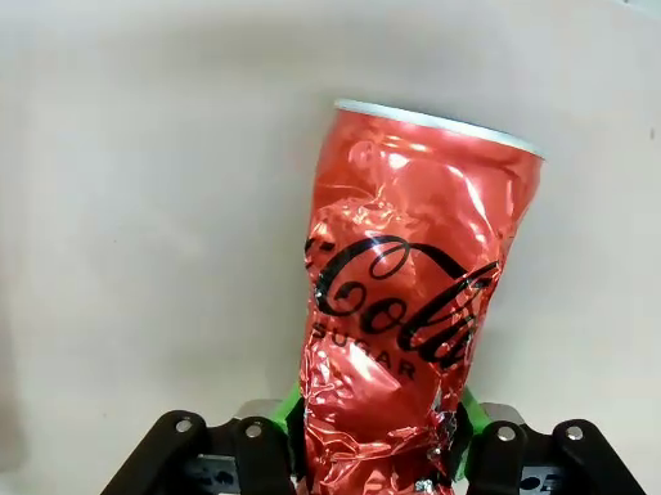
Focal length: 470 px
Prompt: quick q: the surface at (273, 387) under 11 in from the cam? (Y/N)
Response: Y

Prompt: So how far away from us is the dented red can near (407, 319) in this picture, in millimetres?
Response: ~101 mm

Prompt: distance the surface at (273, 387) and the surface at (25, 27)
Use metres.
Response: ~0.15 m

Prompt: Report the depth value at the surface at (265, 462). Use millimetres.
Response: ~95 mm

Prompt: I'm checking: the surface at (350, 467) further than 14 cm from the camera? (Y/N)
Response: N

